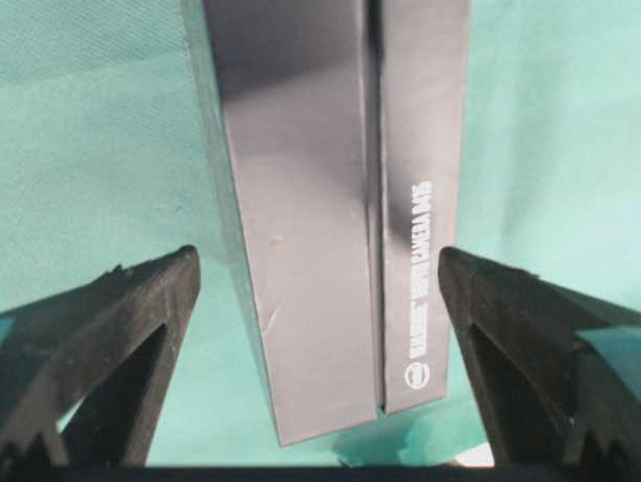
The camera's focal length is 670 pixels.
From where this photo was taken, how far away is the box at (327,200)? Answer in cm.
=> 15.4
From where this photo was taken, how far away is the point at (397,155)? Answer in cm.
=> 15.1
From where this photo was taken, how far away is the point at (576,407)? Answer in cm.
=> 9.3
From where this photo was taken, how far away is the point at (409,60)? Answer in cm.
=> 13.9
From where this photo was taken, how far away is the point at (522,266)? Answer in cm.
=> 31.3
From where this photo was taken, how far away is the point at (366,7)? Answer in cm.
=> 13.0
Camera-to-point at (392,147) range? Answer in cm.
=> 15.0
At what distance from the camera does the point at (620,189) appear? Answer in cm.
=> 30.4
